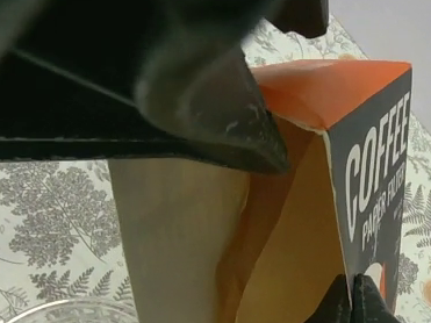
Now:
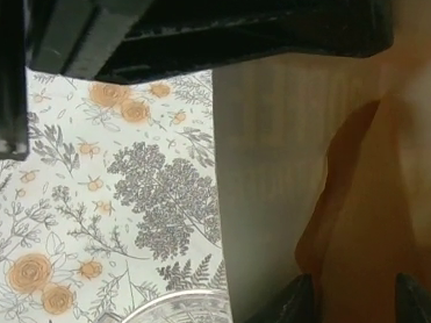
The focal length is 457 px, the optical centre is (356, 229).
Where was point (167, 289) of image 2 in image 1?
[38, 298]
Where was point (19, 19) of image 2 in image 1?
moved
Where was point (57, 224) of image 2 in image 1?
out of view
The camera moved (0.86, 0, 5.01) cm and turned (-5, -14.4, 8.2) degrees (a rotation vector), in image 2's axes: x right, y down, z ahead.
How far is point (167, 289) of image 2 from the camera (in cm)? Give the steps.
Same point in image 1: (38, 298)
Lens distortion: too large to triangulate
Depth by eye ≈ 44.7 cm
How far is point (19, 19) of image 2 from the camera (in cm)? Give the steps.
Same point in image 1: it moved, so can't triangulate
Depth by eye ≈ 6.7 cm
